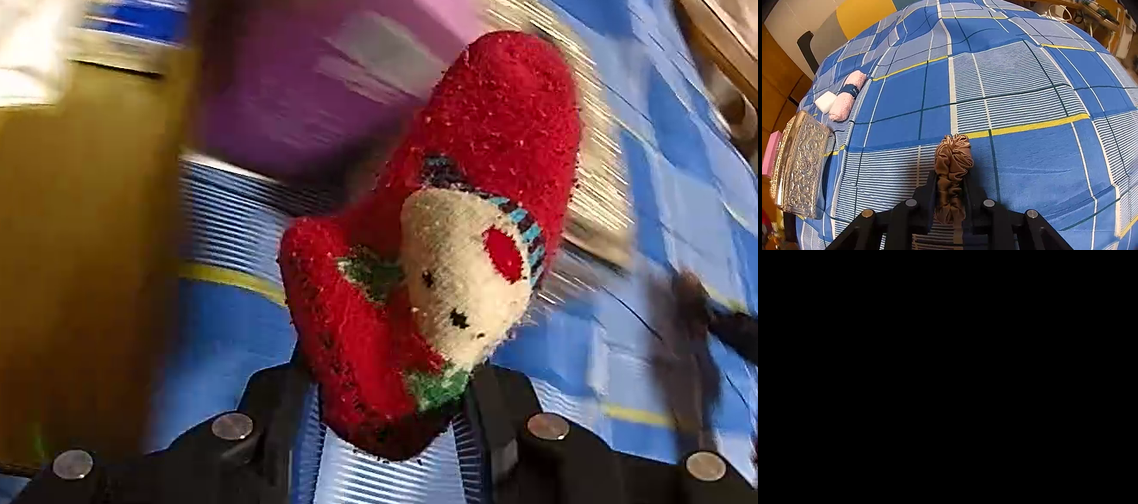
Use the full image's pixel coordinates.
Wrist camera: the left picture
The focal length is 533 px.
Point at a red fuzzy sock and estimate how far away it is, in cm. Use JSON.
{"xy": [444, 220], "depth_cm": 8.7}
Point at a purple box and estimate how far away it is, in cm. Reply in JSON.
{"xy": [332, 39], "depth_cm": 18.0}
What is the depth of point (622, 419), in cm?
31.0
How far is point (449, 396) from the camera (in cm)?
8.9
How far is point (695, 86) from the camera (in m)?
0.818
